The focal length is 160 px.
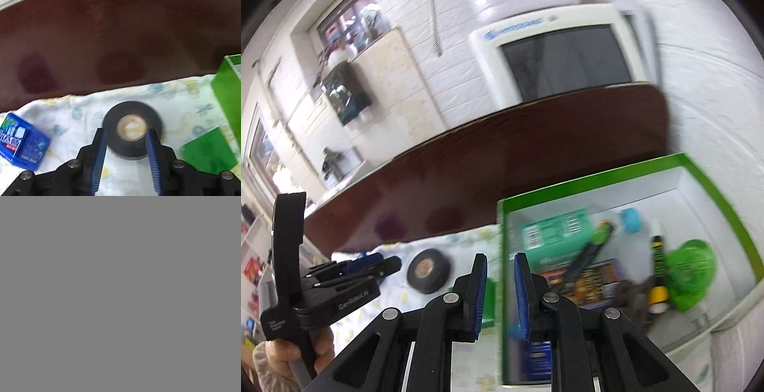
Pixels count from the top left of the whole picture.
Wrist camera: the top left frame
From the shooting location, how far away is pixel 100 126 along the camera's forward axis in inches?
8.23

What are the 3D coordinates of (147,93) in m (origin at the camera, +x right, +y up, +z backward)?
(0.038, 0.006, -0.221)

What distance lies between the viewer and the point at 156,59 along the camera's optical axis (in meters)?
0.185

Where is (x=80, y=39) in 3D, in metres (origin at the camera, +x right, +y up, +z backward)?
(-0.040, 0.057, -0.149)

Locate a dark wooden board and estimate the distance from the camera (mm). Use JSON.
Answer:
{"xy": [117, 31], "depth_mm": 147}

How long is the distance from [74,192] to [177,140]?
162 mm

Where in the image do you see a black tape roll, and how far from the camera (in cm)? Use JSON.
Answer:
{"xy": [133, 110], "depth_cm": 20.7}

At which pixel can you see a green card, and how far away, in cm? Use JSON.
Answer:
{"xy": [209, 153], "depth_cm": 15.1}

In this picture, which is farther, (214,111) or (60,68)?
(214,111)

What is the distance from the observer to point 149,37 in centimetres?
15.7

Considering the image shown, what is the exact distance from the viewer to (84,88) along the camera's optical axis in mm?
209

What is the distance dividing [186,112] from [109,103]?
10.8cm

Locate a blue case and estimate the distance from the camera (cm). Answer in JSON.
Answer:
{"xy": [20, 148], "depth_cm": 15.2}

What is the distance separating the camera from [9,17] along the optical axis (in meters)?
0.111

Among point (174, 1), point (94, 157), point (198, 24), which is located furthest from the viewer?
point (198, 24)

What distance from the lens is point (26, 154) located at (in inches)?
6.23

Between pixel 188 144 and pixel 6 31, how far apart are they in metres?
0.228

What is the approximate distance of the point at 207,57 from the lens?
0.630 ft

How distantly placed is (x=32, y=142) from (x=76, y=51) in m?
0.119

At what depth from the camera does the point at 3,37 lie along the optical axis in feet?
0.409

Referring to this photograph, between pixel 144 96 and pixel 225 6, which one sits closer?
pixel 225 6
